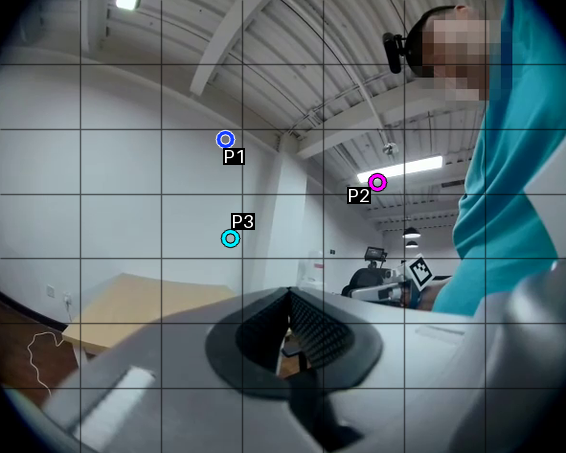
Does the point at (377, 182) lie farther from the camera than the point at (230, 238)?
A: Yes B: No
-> A
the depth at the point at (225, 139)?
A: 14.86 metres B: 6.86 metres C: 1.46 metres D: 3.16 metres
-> C
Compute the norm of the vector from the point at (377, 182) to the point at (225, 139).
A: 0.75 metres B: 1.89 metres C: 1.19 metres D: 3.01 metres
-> D
